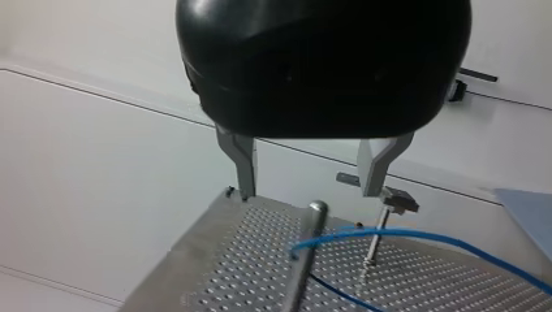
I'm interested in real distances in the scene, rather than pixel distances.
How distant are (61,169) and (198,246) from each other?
968mm

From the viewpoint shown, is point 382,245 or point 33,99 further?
point 33,99

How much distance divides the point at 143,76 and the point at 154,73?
0.04m

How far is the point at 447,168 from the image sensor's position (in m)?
1.36

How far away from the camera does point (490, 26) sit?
1.26m

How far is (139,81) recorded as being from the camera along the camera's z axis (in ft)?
4.60

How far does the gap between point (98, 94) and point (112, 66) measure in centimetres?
27.3

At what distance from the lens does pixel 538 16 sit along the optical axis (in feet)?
4.08

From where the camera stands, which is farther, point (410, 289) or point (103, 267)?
point (103, 267)

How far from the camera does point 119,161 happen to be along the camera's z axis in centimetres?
122.0

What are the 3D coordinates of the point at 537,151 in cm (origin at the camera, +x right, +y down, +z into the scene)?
(85.8, -5.7, 132.8)

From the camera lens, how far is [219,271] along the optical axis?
17.19 inches

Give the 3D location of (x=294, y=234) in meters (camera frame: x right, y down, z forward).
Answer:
(0.022, 0.100, 0.594)

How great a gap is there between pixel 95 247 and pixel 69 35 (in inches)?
29.42

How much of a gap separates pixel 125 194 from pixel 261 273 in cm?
91.5

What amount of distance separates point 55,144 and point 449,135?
127.3 centimetres

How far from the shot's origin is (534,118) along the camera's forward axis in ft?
4.29

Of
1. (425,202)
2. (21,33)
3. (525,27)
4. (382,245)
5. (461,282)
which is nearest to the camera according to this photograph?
(461,282)

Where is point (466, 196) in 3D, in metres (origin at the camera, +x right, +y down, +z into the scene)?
(0.541, 0.083, 1.154)

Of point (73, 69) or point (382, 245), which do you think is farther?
point (73, 69)

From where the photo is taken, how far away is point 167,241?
4.157 feet

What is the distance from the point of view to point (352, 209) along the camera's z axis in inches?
46.32

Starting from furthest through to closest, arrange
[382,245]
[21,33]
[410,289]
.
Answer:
[21,33] > [382,245] > [410,289]
